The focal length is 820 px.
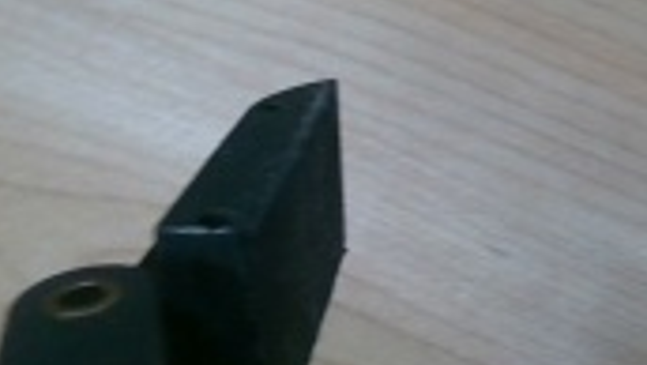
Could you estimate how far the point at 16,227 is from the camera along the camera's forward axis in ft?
0.547

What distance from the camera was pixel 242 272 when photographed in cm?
7.2

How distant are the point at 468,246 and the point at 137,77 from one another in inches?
2.93

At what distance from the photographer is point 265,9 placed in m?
0.173

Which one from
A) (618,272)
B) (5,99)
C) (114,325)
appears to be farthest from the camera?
(5,99)

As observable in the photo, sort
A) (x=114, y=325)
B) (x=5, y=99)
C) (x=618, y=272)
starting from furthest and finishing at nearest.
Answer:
(x=5, y=99)
(x=618, y=272)
(x=114, y=325)

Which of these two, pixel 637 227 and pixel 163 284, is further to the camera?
pixel 637 227

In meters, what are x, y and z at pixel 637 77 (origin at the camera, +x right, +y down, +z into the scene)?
(0.062, -0.021, 0.154)

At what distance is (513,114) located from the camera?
0.513 feet

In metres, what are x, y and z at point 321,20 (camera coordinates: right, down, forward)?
(0.000, -0.033, 0.170)

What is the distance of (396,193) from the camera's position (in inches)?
6.14

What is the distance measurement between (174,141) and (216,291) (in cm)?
9.7

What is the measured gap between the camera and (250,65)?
0.169 meters

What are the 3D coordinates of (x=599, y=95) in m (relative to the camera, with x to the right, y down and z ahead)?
(0.054, -0.017, 0.155)

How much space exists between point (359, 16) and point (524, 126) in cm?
4.1

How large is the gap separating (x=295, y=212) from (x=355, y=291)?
0.070 meters

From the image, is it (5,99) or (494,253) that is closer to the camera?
(494,253)

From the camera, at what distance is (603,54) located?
0.157 m

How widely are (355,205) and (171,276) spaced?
0.280 ft

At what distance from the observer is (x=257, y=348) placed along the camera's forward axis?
7.5 centimetres

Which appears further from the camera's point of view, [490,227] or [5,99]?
[5,99]

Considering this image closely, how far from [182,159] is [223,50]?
0.024m

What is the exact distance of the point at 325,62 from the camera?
0.547 feet
